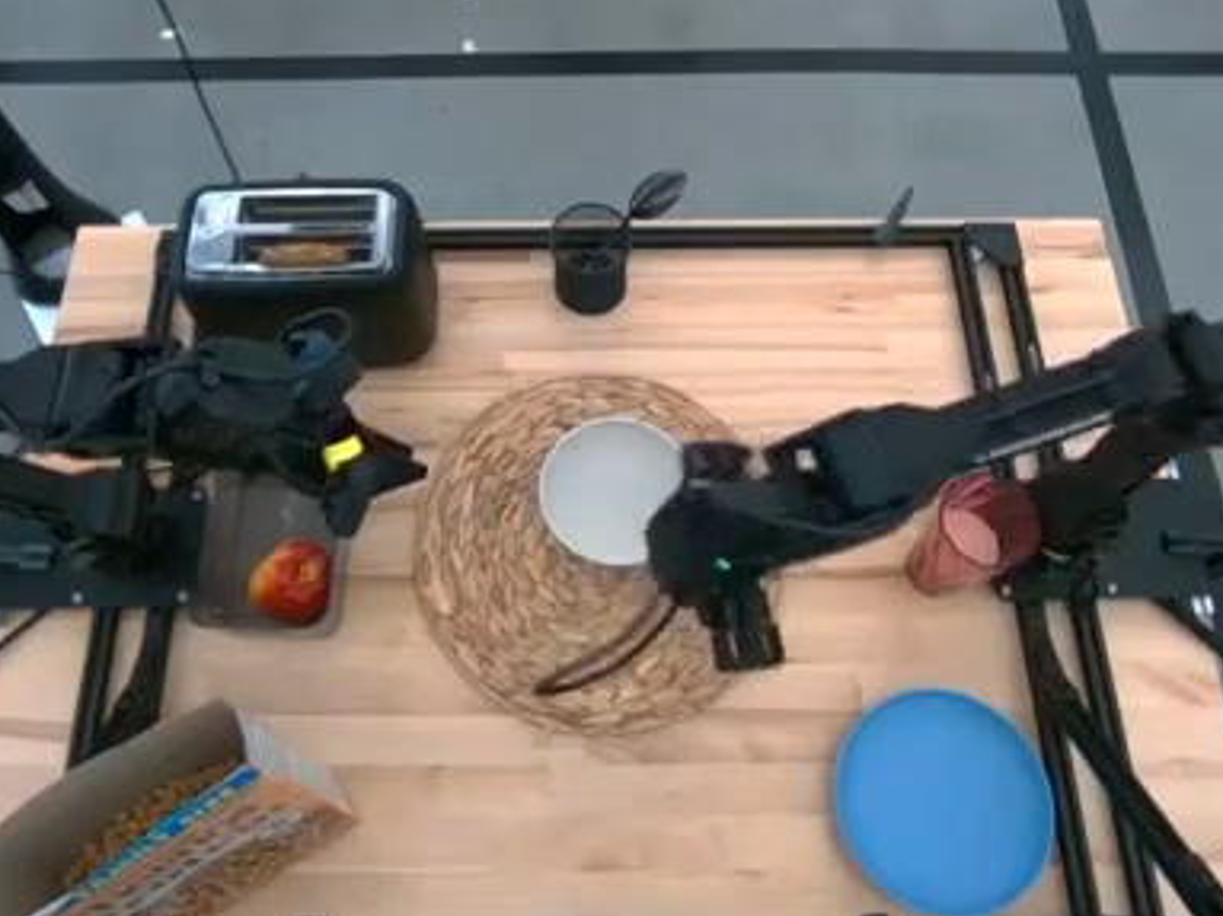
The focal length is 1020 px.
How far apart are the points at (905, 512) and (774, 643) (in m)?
0.18
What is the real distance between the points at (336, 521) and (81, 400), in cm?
18.3
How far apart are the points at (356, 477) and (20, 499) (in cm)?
34.9
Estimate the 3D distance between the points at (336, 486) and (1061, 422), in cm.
47.6
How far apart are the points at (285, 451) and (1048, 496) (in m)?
0.65
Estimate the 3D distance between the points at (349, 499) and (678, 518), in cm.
22.7
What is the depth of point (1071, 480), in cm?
88.7
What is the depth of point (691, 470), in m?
0.80
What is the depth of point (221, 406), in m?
0.64
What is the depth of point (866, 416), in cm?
65.4
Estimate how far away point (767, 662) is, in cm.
75.5
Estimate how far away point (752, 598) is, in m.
0.78
